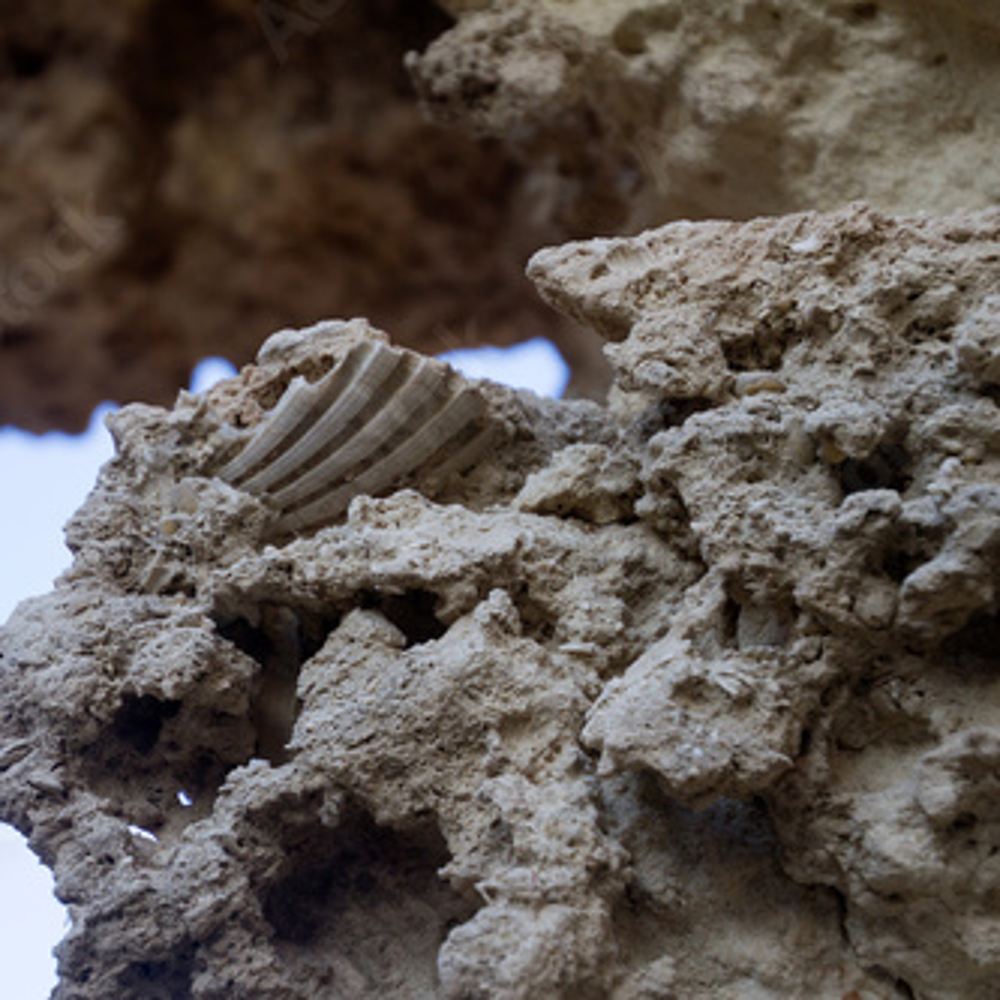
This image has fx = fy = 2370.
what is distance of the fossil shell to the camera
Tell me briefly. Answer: The distance from the camera to the fossil shell is 450mm.
